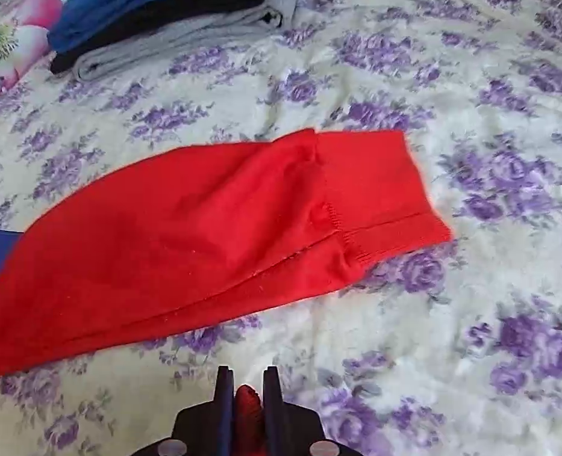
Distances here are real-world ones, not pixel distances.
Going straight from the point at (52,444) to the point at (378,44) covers fourteen inches.
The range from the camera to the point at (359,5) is fourteen inches.
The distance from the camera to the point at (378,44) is eleven inches.
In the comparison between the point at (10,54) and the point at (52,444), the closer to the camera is the point at (52,444).
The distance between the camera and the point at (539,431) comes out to four inches.
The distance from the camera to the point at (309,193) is seven inches.
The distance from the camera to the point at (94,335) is six inches.
